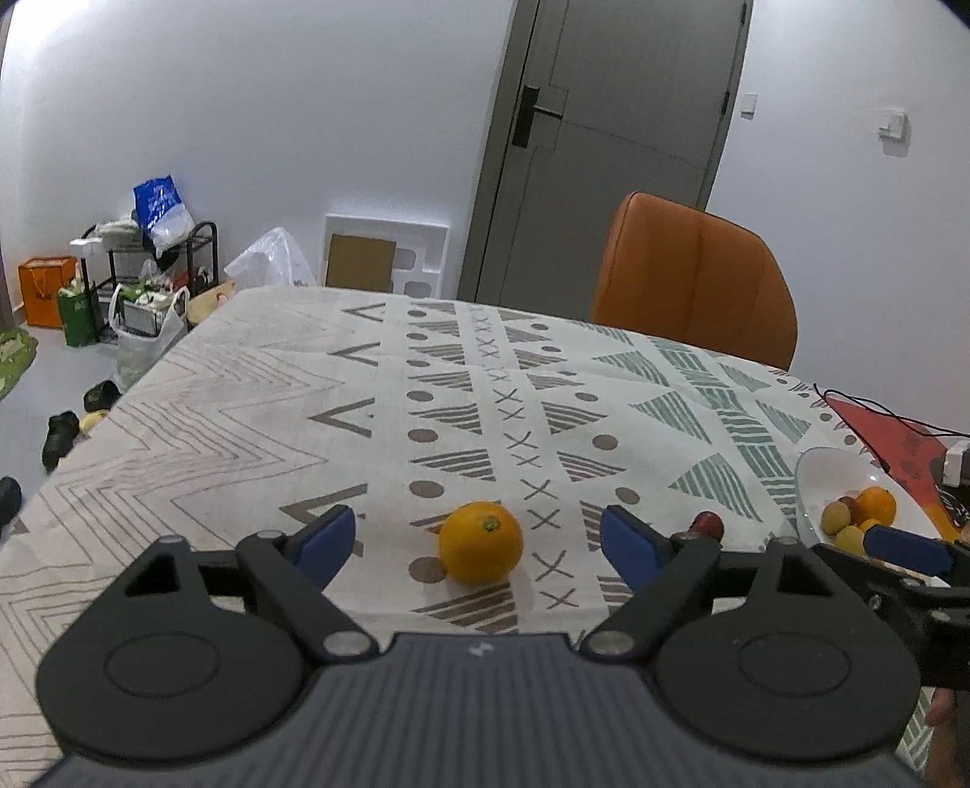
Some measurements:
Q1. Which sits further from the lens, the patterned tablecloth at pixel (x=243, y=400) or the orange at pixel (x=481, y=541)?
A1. patterned tablecloth

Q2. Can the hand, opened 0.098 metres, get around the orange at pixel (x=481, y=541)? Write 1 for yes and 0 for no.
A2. 1

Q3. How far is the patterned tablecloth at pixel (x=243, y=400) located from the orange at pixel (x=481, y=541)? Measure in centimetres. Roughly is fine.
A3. 19

